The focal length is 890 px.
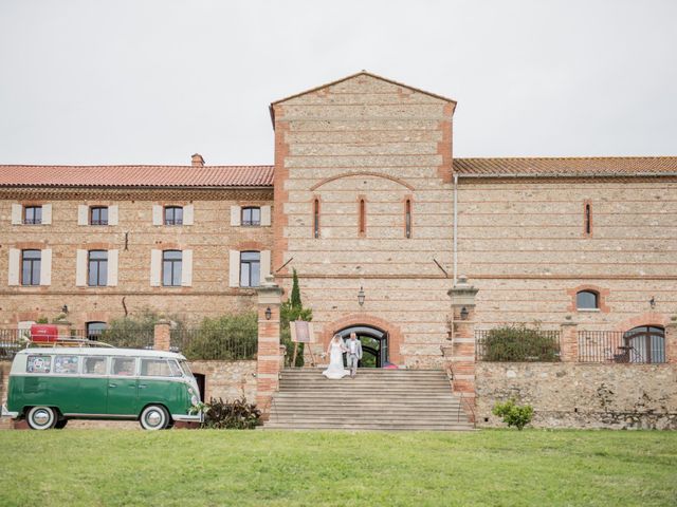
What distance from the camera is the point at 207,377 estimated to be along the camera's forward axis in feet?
86.7

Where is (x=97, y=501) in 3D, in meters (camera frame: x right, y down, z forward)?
(-3.41, 3.52, 12.65)

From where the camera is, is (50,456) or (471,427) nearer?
(50,456)

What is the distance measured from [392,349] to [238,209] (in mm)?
8616

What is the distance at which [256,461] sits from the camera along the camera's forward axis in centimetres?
1560

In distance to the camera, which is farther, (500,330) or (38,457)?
(500,330)

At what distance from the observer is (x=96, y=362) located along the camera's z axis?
890 inches

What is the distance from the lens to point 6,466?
48.7ft

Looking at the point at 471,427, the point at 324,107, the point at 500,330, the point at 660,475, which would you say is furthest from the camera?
the point at 324,107

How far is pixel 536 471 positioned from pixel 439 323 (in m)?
17.3

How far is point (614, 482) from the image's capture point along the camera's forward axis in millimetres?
14391

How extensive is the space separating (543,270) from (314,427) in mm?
13077

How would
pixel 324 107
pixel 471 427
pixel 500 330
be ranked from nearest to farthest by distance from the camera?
1. pixel 471 427
2. pixel 500 330
3. pixel 324 107

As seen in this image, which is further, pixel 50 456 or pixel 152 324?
pixel 152 324

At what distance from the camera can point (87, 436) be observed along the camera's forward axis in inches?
734

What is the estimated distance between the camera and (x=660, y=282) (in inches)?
1287

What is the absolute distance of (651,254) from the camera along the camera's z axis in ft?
108

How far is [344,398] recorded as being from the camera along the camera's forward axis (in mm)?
25266

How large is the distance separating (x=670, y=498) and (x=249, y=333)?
16293 mm

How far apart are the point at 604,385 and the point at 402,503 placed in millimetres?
15317

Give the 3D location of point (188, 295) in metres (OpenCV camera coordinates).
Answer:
(-5.86, 1.64, 34.94)

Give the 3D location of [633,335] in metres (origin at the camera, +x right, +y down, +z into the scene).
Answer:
(10.74, 2.99, 32.53)

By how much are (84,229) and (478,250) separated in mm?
15603
